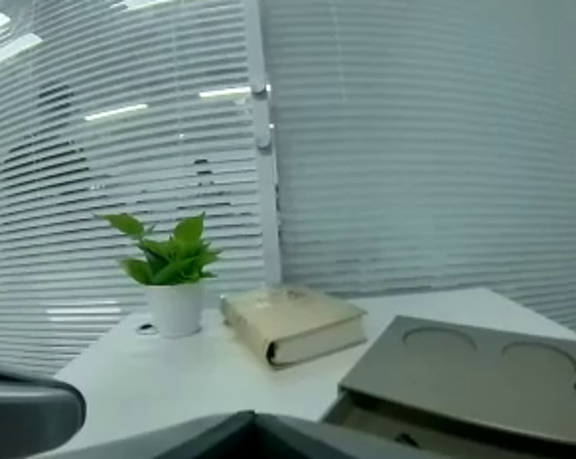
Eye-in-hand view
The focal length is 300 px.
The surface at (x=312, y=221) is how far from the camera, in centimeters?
It's about 60.3 cm away.
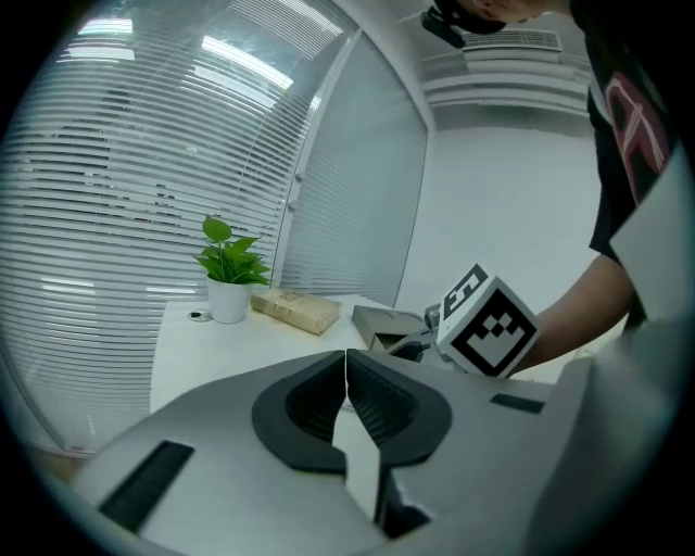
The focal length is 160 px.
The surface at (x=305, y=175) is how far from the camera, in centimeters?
It's about 52.2 cm away.
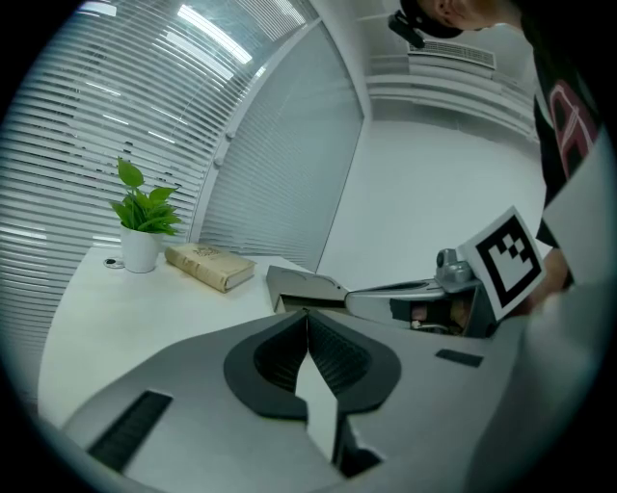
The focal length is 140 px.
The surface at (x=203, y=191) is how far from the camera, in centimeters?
It's about 39.4 cm away.
